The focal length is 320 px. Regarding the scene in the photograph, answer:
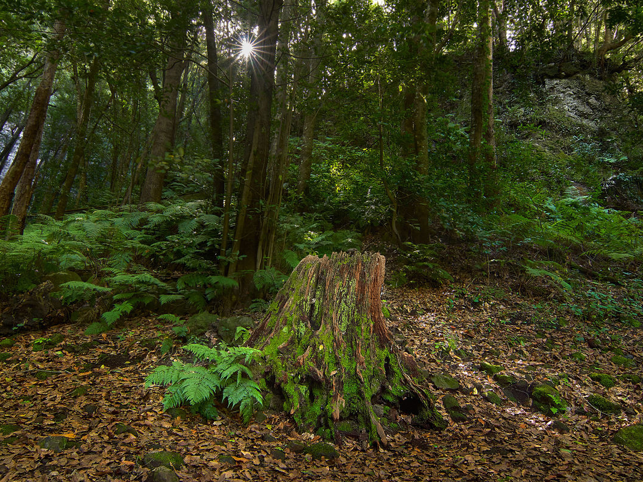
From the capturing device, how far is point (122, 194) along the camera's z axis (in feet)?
50.9

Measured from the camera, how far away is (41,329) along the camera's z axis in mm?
4217

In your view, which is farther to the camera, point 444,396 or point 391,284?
point 391,284

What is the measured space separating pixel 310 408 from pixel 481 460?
151cm

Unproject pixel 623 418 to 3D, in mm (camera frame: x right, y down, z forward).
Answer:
(3352, 1967, 3507)

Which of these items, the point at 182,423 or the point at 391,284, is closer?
the point at 182,423

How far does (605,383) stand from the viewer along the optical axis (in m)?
4.08

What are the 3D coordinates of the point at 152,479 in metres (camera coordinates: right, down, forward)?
(-1.09, 1.53, 2.07)

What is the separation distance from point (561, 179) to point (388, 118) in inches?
266

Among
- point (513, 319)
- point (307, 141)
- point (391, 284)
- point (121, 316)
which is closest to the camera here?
point (121, 316)

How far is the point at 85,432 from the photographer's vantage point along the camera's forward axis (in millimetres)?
2458

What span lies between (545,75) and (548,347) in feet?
51.8

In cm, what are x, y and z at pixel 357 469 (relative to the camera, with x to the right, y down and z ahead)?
(28, 175, 246)

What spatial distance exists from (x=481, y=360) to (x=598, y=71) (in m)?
18.1

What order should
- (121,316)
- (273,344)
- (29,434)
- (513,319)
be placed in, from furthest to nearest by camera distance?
(513,319)
(121,316)
(273,344)
(29,434)

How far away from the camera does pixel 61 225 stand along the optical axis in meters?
5.67

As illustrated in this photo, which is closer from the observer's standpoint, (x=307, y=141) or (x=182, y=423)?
(x=182, y=423)

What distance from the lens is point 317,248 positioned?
6994 mm

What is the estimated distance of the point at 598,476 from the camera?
2.53 meters

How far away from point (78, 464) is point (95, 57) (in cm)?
536

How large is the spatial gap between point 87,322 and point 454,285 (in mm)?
6370

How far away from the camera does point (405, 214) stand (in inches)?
318

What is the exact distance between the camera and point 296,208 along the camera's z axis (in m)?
9.08
